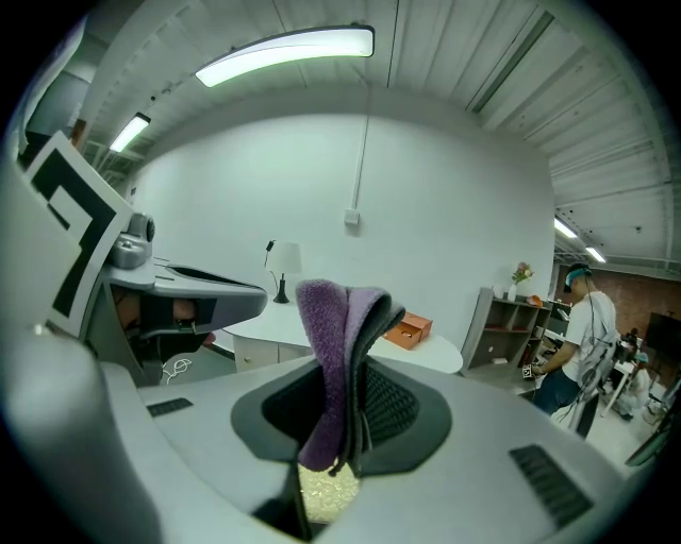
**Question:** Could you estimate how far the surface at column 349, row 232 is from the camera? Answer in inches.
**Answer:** 39.7 inches

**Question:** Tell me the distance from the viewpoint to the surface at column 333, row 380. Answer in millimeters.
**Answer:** 84 millimeters

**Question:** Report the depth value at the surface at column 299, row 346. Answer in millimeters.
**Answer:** 539 millimeters

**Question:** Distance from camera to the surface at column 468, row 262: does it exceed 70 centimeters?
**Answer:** yes

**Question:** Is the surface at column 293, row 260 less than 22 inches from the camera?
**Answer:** no

